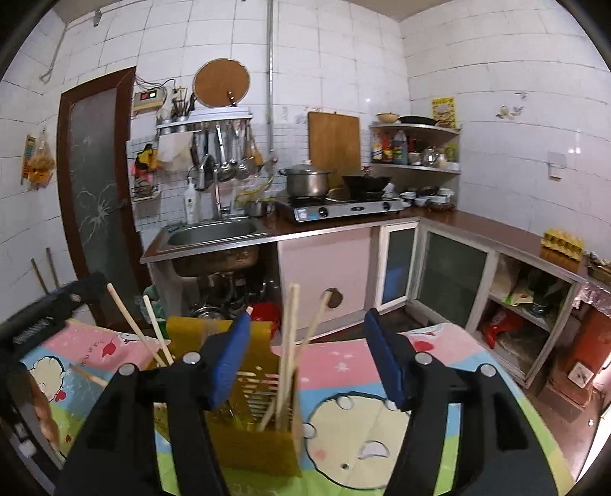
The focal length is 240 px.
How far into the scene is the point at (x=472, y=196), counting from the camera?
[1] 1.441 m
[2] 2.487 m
1

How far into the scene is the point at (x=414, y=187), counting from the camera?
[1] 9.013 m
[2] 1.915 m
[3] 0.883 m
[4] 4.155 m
2

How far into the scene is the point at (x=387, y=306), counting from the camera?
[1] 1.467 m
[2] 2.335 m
1

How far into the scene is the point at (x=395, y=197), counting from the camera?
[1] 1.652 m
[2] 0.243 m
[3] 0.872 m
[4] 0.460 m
1

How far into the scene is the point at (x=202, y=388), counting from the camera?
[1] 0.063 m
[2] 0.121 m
1

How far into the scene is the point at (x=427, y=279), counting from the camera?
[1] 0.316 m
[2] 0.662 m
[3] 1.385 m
3

